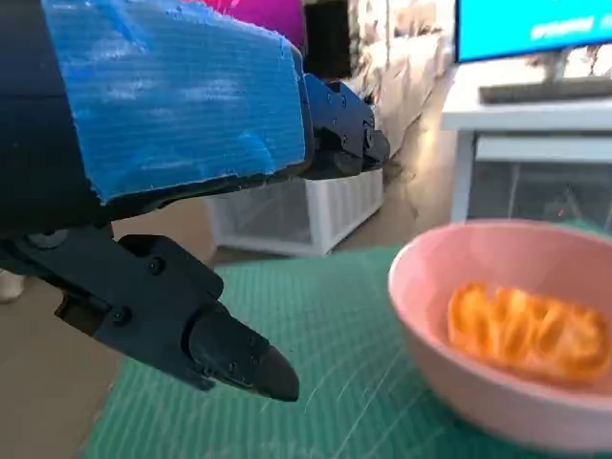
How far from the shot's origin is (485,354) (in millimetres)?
269

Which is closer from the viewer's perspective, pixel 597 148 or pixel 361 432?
pixel 361 432

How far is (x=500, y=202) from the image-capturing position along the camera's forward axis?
1.24 m

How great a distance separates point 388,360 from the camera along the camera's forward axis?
0.33m

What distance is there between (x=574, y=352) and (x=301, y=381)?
0.20 metres

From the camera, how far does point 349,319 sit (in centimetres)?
38.3

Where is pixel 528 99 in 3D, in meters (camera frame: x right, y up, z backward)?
(0.593, 0.350, -0.986)

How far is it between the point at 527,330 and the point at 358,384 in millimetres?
135

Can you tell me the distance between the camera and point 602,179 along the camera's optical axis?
3.633 ft

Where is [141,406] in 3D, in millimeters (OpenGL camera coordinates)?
(-136, -145, -308)

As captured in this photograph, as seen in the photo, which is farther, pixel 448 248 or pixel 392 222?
pixel 392 222

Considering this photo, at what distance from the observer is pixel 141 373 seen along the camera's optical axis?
0.34 m

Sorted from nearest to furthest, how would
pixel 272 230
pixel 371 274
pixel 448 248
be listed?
pixel 448 248 < pixel 371 274 < pixel 272 230

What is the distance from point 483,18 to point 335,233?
3.284 feet

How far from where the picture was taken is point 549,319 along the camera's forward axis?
26.9 centimetres

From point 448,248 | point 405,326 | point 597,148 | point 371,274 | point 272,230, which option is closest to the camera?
point 405,326

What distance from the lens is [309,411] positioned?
0.29 metres

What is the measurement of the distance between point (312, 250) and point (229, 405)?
1444 millimetres

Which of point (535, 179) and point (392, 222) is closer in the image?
point (535, 179)

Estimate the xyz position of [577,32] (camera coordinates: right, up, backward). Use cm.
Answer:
(69.8, 51.3, -95.4)

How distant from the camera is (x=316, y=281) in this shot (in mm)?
454

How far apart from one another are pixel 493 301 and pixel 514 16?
1.02m

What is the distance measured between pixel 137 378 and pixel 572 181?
129.4 cm
